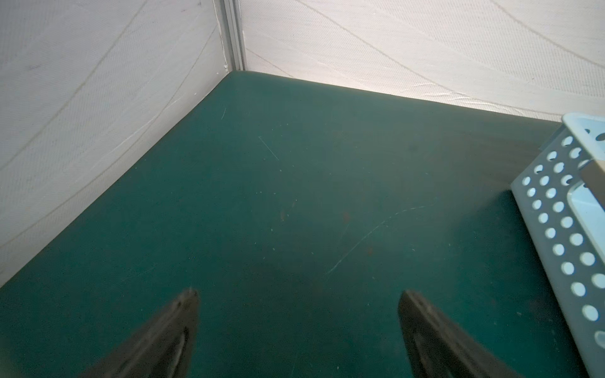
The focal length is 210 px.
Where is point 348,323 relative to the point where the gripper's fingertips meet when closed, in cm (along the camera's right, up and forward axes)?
(3.6, -4.5, 5.9)

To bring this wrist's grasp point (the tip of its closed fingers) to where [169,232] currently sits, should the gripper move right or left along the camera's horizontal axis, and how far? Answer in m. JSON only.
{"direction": "left", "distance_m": 0.119}

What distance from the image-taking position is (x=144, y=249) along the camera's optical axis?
18.6 cm

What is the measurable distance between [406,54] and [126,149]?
0.438 meters

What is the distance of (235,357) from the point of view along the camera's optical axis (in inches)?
5.55

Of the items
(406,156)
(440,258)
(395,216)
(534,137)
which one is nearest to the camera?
(440,258)

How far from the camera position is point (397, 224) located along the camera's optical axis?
20.7 cm

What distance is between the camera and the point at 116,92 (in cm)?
26.4

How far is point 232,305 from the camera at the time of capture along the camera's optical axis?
0.160m

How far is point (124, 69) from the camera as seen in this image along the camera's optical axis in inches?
10.55

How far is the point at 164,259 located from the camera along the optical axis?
0.181 m

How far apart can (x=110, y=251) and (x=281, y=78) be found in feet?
1.169

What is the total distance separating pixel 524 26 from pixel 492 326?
37.3 cm

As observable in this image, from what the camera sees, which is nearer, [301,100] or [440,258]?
[440,258]

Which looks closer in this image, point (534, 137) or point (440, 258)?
point (440, 258)

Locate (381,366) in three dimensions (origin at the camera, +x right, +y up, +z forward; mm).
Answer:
(55, -113, 140)

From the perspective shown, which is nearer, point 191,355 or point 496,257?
point 191,355

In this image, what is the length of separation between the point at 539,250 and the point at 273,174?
0.252 meters

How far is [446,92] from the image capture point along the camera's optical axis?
0.371 meters

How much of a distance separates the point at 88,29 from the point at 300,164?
264 millimetres

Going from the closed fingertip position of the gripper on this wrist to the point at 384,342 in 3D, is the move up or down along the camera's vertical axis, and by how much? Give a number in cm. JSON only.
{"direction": "down", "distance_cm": 5.4}

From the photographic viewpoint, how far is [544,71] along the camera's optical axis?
0.319 metres

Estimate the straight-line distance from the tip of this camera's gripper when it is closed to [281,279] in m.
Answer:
0.082

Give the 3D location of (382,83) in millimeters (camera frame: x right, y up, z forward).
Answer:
(152, 169, 383)

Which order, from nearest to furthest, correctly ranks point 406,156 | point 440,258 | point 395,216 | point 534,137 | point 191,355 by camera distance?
point 191,355 → point 440,258 → point 395,216 → point 406,156 → point 534,137

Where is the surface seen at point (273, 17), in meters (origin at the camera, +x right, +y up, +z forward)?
(-0.042, 0.256, 0.351)

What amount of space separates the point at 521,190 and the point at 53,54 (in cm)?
47.9
